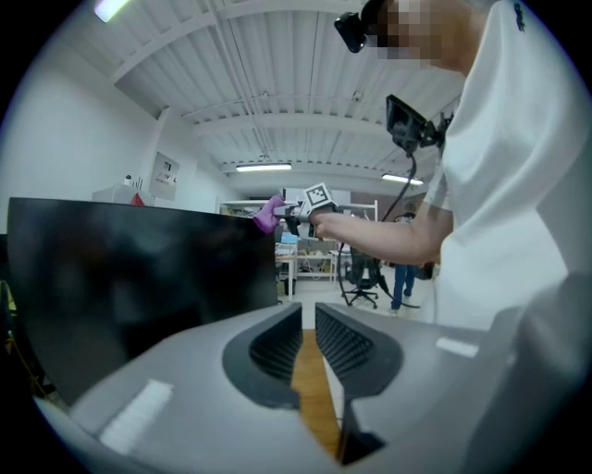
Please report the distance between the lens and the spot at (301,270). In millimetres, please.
3039 millimetres, roughly.
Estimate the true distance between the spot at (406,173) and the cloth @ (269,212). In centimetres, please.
That's roughly 419.9 centimetres.
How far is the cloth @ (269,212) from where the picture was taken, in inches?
Depth: 17.1 inches.
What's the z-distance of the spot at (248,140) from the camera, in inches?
It's roughly 84.2 inches from the lens.
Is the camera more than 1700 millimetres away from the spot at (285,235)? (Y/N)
Y
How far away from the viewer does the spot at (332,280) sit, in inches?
Close to 110.6 inches.
